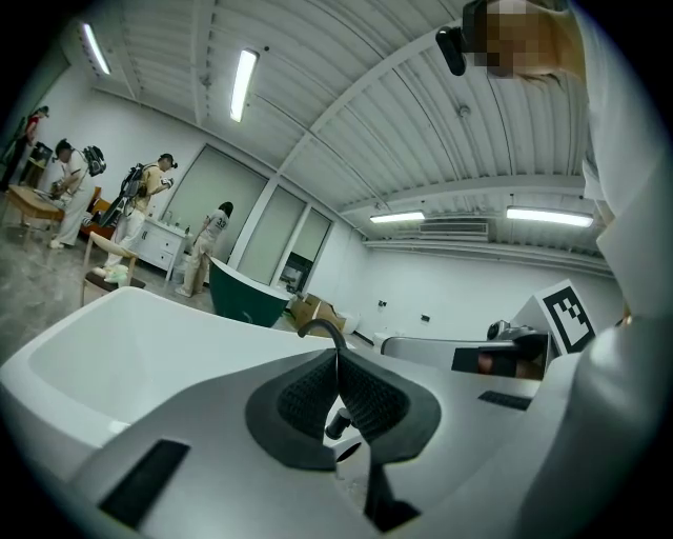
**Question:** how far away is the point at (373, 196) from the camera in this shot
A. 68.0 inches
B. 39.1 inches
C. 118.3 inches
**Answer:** C

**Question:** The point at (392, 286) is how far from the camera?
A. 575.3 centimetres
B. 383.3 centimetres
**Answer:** B

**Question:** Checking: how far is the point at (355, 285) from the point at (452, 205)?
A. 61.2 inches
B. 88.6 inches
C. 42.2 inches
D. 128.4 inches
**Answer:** D

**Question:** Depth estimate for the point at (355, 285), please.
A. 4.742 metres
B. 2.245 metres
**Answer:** A

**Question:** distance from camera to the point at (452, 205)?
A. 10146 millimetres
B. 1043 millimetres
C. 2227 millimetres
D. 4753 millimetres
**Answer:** C

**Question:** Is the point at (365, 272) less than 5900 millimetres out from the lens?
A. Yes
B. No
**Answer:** A

